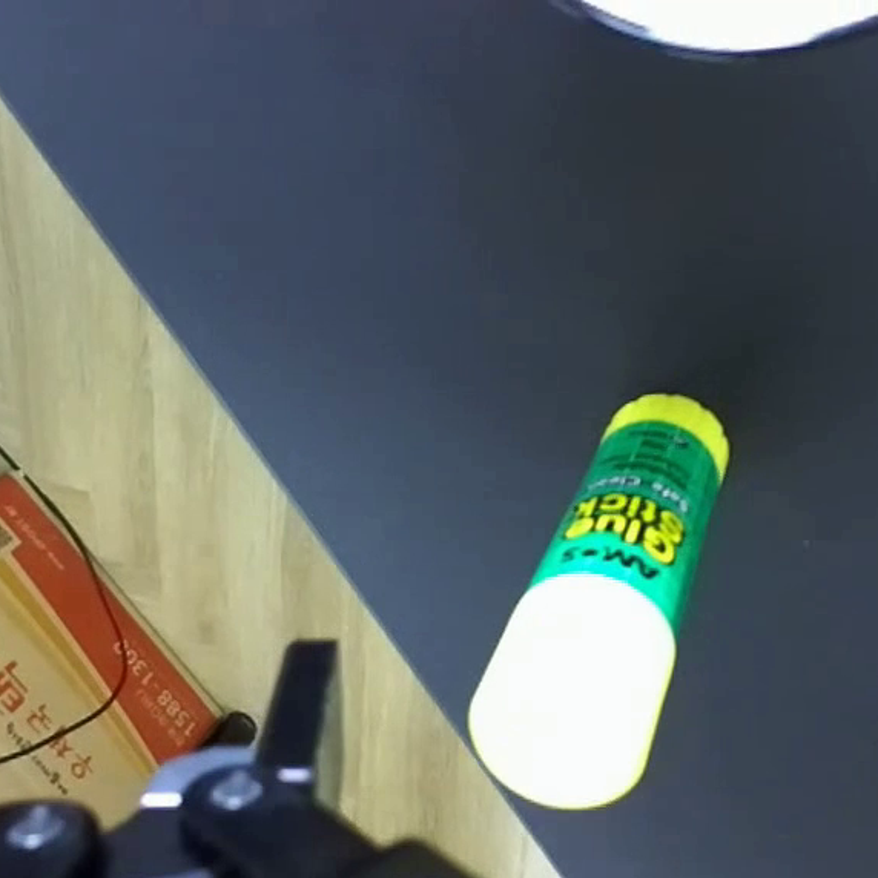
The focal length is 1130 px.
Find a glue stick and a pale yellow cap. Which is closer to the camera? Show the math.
Glue stick: pixel (580, 662), depth ~ 18.8 cm
Pale yellow cap: pixel (656, 409), depth ~ 26.1 cm
Depths: 18.8 < 26.1
Closer: glue stick
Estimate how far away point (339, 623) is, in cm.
131.0
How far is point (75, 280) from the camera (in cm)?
118.8
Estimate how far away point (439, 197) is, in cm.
26.0
